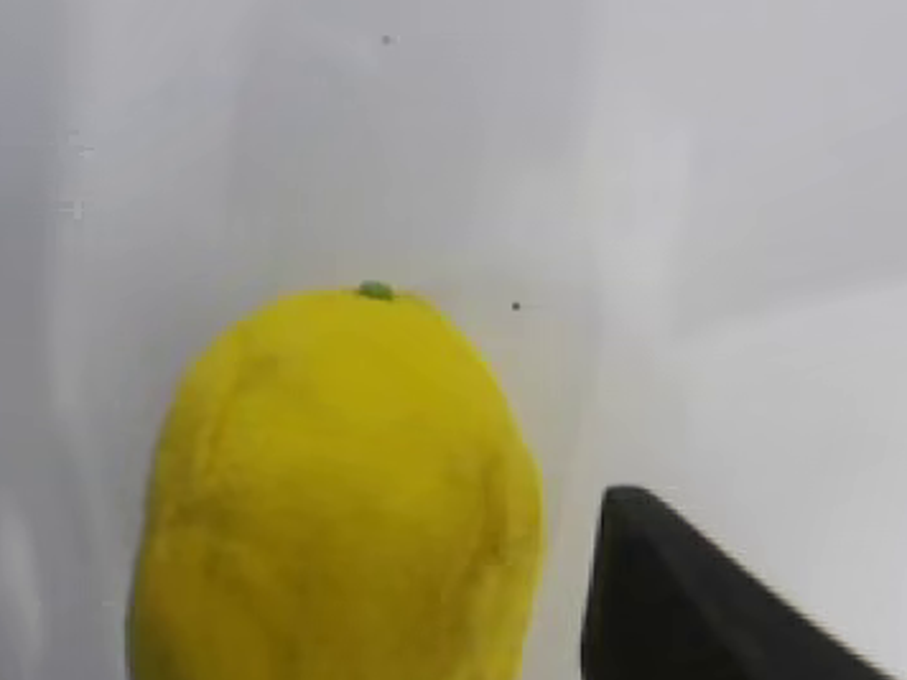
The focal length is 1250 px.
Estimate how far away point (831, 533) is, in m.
0.154
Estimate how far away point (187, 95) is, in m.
0.176
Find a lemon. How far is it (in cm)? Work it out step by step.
Pixel: (332, 571)
Opposite edges: (138, 551), (534, 606)
Size in the image = √((534 − 138)² + (606 − 551)²) = 400 px
Real size ≈ 4.5 cm
Depth = focal length × real size / size in the image = 1250 × 4.5 / 400 = 14.1 cm
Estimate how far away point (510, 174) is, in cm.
16.3
